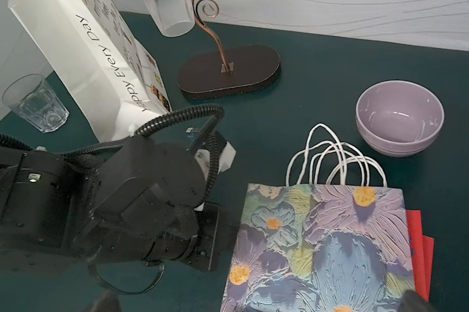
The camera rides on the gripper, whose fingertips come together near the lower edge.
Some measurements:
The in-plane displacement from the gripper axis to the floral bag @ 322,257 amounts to 7.7 centimeters right and 18.8 centimeters down.
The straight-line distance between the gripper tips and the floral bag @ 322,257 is 28.4 centimeters.
